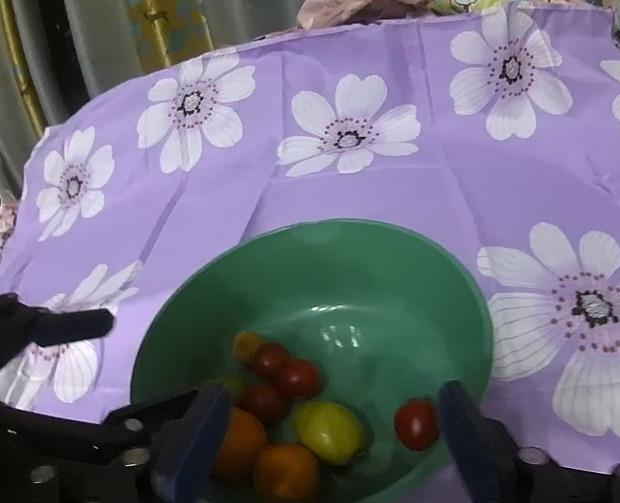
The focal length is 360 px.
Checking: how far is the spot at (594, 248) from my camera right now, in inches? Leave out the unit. 11.6
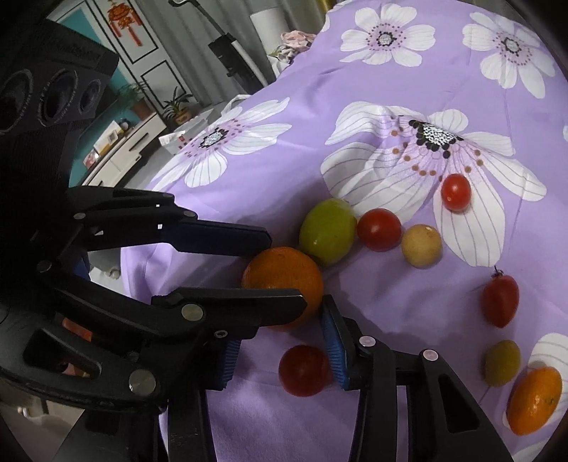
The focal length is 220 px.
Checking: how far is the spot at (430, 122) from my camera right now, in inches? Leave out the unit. 7.1
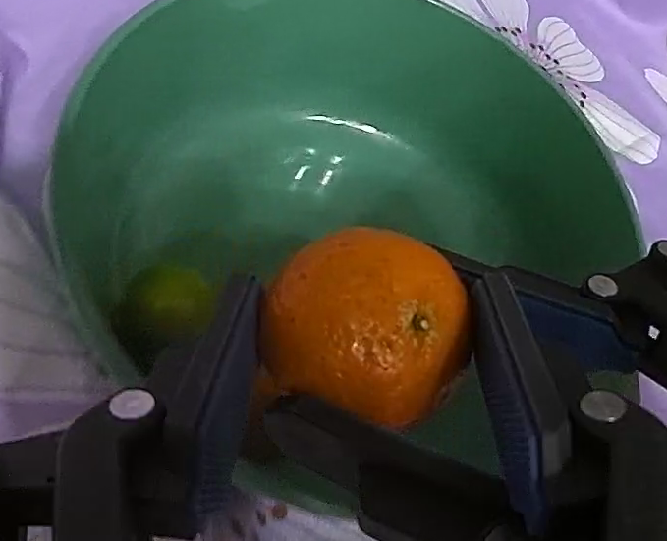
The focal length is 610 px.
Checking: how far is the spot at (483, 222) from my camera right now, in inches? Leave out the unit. 10.8
